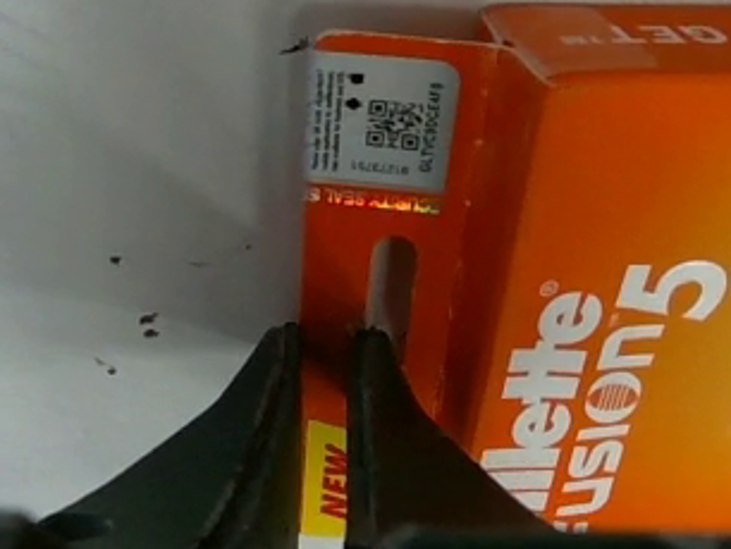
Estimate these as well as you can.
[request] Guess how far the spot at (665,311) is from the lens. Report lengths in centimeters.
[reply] Somewhere near 13.5 cm.
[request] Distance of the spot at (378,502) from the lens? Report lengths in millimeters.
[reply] The depth is 81 mm.
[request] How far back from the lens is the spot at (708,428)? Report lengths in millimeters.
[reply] Maybe 153 mm.
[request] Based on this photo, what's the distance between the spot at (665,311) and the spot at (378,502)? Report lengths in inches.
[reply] Roughly 2.7 in.
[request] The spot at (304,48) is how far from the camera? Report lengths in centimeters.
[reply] Roughly 12.5 cm from the viewpoint.
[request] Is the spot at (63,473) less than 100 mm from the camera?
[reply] no
